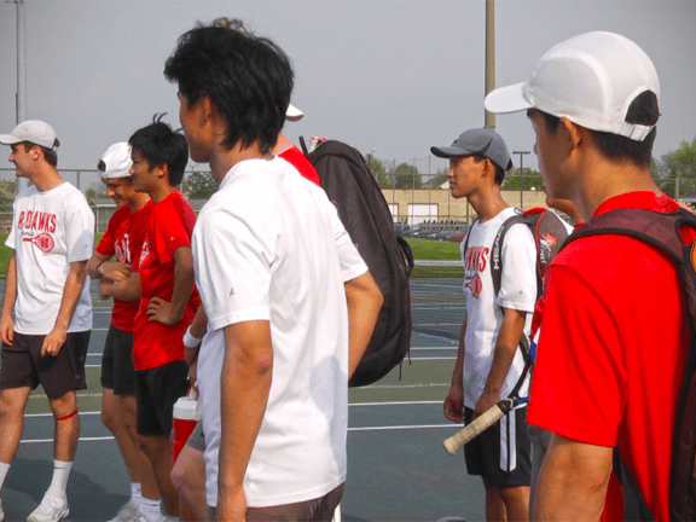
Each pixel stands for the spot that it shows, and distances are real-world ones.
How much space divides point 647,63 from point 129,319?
359cm

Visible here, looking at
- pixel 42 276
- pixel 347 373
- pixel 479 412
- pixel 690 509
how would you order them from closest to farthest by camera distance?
pixel 690 509 → pixel 347 373 → pixel 479 412 → pixel 42 276

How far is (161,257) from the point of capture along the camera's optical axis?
4.12m

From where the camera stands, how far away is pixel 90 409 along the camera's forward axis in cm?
781

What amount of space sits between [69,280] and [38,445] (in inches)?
82.4

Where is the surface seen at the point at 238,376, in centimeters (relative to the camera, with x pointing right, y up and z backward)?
(-25, -26, -193)

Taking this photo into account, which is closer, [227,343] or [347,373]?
[227,343]

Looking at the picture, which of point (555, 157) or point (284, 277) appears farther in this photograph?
point (284, 277)

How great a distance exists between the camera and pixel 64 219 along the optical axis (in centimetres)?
510

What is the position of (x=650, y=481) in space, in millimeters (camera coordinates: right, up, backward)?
(538, -392, -1502)

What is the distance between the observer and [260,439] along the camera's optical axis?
6.88 ft

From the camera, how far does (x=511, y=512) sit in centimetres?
381

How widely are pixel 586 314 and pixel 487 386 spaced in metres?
2.27

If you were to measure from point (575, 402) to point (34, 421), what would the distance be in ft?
22.0

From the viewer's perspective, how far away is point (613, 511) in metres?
1.58

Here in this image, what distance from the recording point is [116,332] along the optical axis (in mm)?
4822

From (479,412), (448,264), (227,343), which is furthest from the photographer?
(448,264)

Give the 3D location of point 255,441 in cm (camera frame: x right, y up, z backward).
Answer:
(-22, -44, -204)

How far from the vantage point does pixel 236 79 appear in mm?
2181

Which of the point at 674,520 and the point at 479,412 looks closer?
the point at 674,520

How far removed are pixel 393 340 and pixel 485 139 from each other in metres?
1.66

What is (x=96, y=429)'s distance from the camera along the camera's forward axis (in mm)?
7048

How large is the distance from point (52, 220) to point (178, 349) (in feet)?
4.92
